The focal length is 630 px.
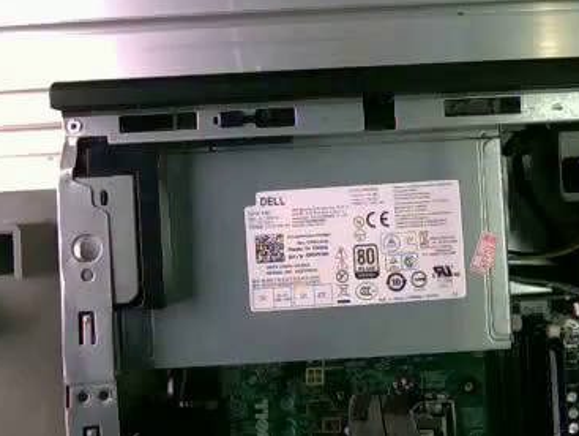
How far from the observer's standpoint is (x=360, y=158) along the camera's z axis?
0.222m

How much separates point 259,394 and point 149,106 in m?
0.212

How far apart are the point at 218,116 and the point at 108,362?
0.090 m

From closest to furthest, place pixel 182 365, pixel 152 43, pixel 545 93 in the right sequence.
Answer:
pixel 545 93 → pixel 182 365 → pixel 152 43

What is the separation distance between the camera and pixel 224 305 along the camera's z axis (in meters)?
0.228

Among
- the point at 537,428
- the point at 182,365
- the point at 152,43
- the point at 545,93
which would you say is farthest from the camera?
the point at 152,43

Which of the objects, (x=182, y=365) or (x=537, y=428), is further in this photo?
(x=537, y=428)

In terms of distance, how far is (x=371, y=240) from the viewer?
224 millimetres

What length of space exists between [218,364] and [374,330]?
0.057 meters

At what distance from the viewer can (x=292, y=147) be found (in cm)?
22.3

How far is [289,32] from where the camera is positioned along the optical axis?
1.243ft

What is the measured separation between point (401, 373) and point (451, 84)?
0.210 m

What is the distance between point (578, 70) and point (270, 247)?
0.124m

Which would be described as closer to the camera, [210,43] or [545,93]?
[545,93]

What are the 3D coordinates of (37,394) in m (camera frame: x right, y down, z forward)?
(-0.149, 0.104, 0.390)

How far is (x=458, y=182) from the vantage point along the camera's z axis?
0.220m

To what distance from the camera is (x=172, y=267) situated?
0.226 meters

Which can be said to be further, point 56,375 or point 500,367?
point 56,375

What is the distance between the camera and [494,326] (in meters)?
0.222

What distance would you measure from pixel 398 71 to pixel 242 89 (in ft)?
0.176

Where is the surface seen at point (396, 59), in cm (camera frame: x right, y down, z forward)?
(6.6, -9.8, 37.7)

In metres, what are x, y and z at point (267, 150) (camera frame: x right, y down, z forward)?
(-0.008, -0.024, 0.224)

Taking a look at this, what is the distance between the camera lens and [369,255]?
0.224m
